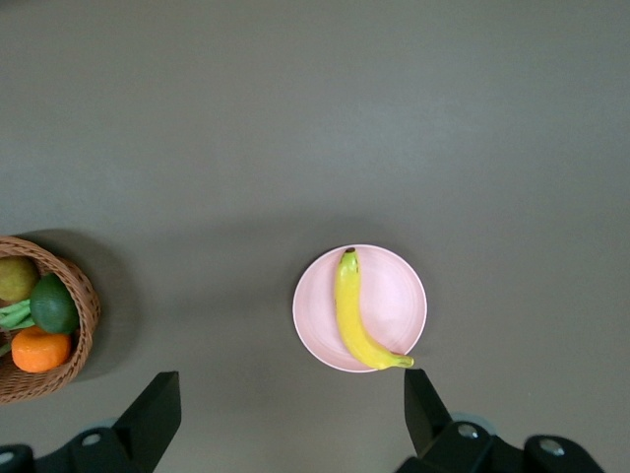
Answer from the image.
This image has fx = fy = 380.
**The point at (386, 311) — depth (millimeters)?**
578mm

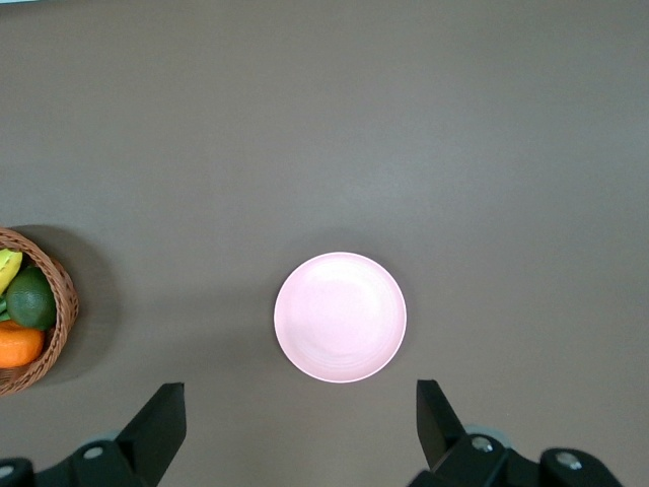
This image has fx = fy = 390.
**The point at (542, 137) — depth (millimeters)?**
591mm

